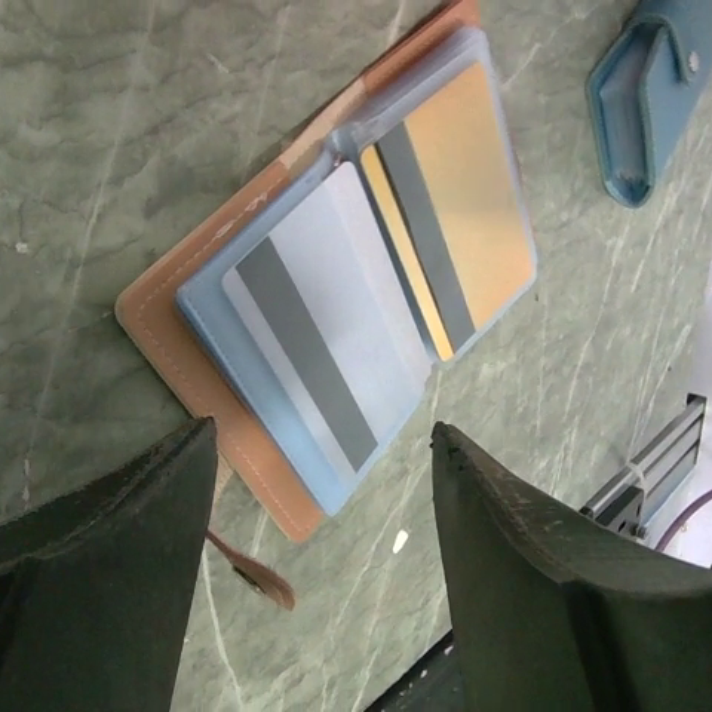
Which of the gold card at <470, 208> or the grey-white card at <331, 319> would come nearer the other if slid leftward in the camera's view?
the gold card
To reach the gold card at <470, 208> from the image centre, should the gripper move away from or towards the image's right edge?
towards
